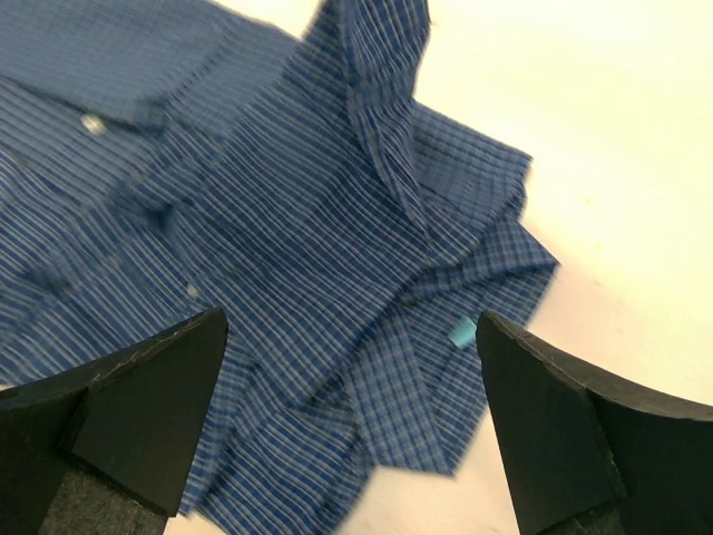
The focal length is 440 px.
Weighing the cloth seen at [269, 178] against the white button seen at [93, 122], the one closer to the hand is the cloth.
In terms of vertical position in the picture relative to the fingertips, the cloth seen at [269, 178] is further up.
